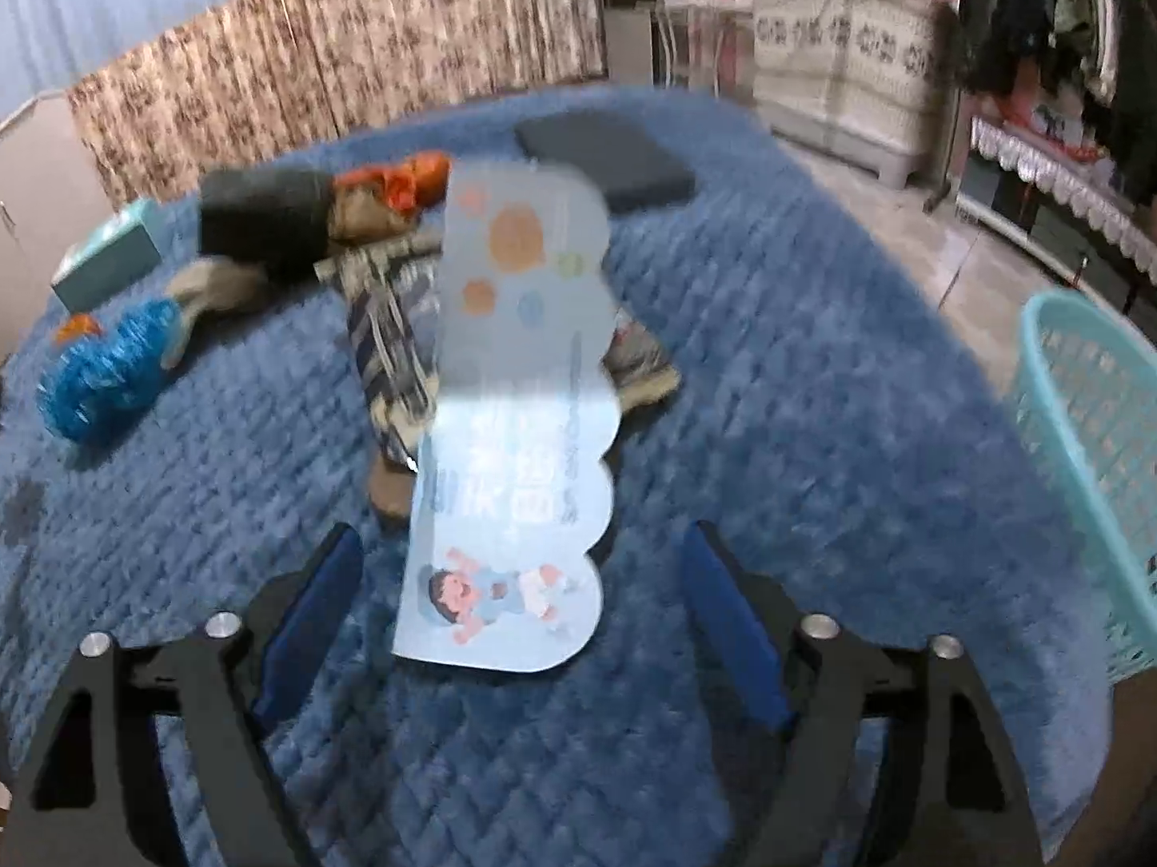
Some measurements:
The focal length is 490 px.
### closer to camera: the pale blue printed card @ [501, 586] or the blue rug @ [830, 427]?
pale blue printed card

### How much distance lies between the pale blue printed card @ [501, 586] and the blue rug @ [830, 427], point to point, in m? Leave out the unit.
0.116

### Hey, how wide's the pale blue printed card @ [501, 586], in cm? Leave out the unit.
5.2

